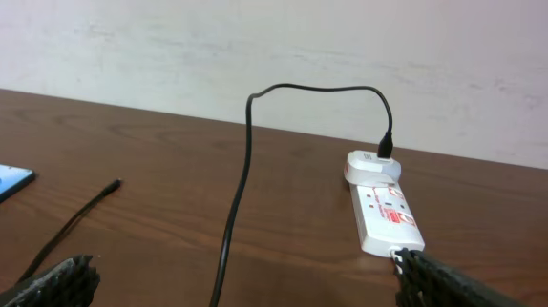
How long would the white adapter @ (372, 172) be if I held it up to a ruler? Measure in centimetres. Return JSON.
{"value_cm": 7.0}
